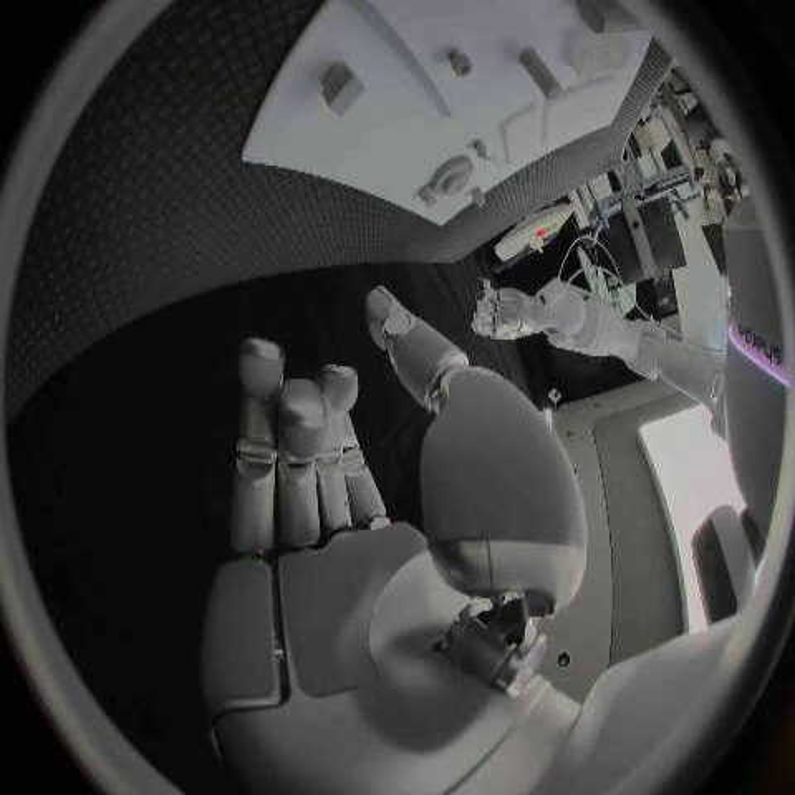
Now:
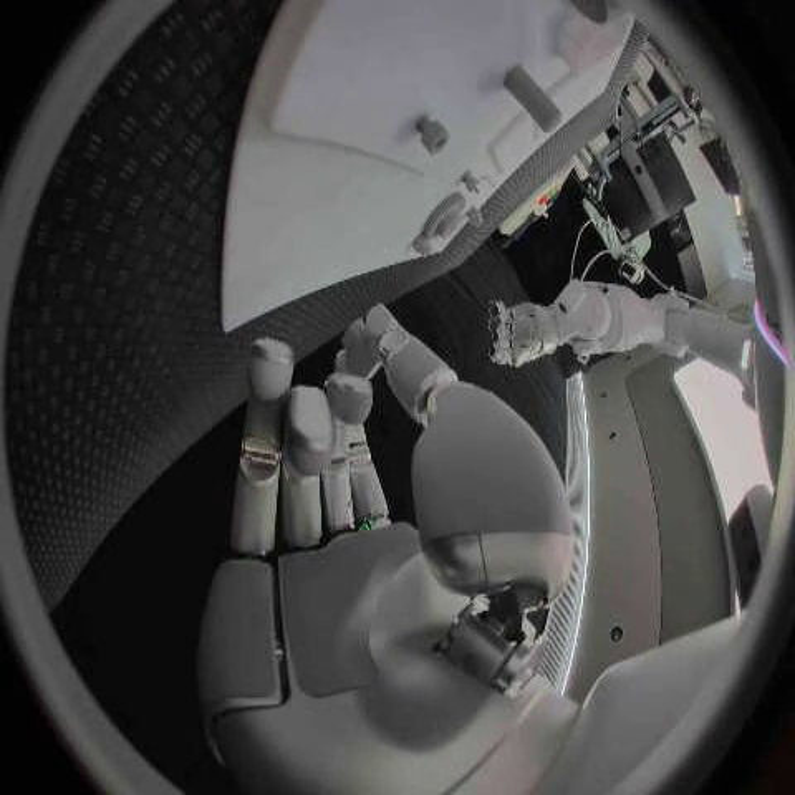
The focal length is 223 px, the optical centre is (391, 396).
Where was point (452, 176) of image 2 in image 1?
[466, 137]
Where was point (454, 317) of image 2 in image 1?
[438, 319]
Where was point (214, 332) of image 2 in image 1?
[237, 159]
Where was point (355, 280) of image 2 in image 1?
[363, 201]
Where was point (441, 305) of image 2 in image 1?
[427, 304]
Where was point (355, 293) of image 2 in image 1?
[359, 219]
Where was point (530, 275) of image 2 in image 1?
hidden
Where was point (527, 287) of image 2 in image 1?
hidden
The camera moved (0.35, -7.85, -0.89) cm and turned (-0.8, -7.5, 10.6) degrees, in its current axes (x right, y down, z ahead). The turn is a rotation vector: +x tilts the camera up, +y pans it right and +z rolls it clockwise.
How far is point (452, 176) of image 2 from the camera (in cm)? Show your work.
In image 1: (466, 137)
Lens distortion: too large to triangulate
Depth by eye ≈ 17.0 cm
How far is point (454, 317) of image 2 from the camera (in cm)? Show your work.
In image 1: (438, 319)
Lens distortion: too large to triangulate
Depth by eye ≈ 131.0 cm
